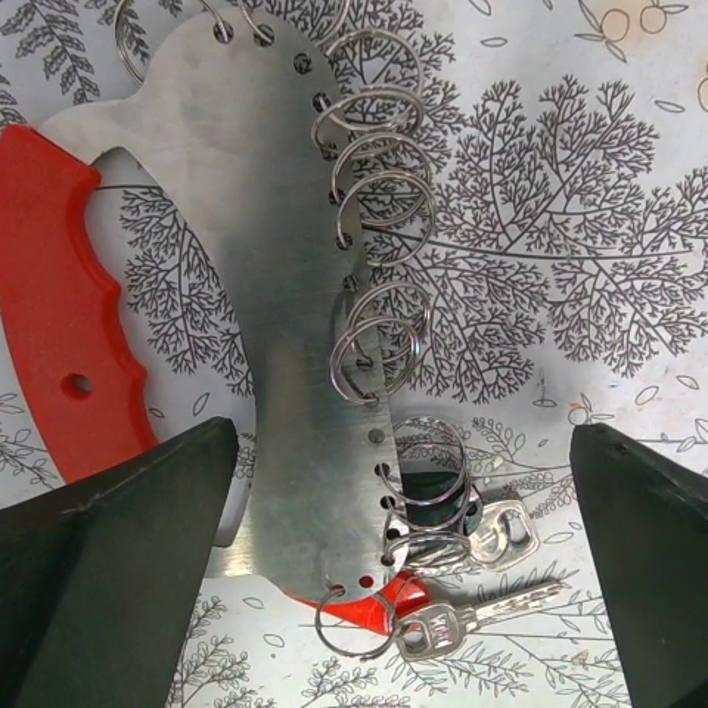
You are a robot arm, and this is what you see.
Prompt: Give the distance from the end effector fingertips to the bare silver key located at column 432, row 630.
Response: Close to 2.8 in.

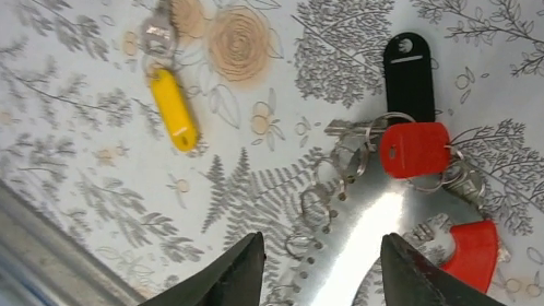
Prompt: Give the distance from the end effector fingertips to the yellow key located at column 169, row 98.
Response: Close to 5.7 in.

